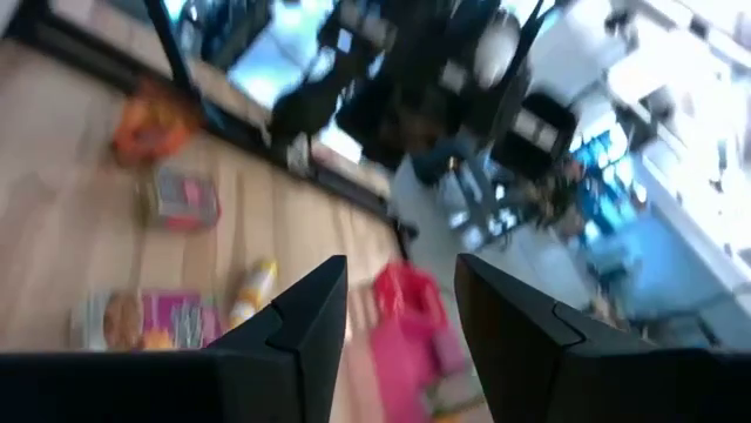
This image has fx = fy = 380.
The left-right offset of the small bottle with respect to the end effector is 15.8 cm left.
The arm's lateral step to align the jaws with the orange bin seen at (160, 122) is 26.2 cm left.
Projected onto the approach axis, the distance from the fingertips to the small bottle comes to 33.3 cm.
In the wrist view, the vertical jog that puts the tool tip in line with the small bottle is 20.3 cm down.
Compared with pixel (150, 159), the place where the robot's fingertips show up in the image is lower.
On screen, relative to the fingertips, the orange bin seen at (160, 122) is higher.
